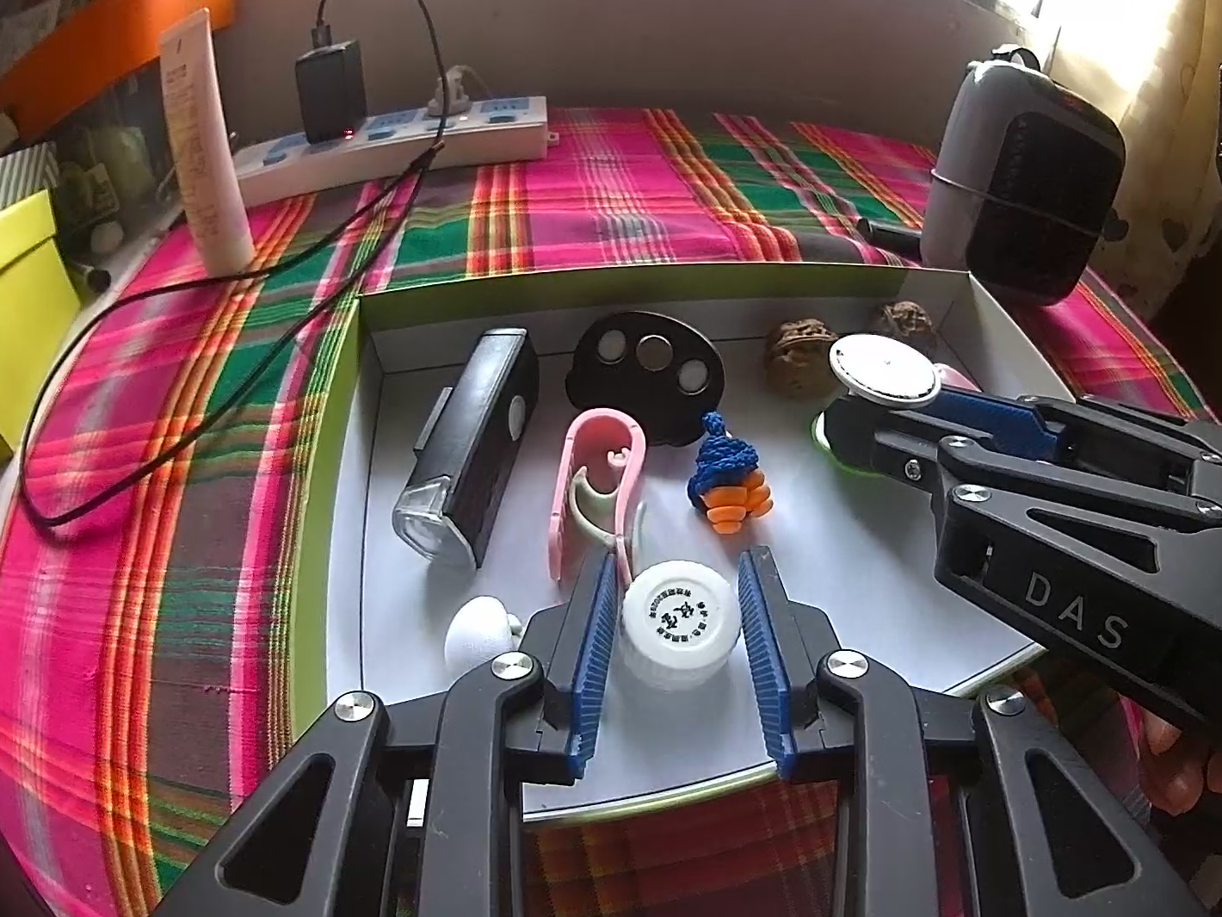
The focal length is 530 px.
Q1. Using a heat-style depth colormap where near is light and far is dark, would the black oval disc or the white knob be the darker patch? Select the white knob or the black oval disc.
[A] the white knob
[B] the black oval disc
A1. [B] the black oval disc

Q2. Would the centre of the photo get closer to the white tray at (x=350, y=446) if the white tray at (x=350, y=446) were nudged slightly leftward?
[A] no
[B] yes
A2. [A] no

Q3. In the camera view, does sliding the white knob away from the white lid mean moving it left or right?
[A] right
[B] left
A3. [B] left

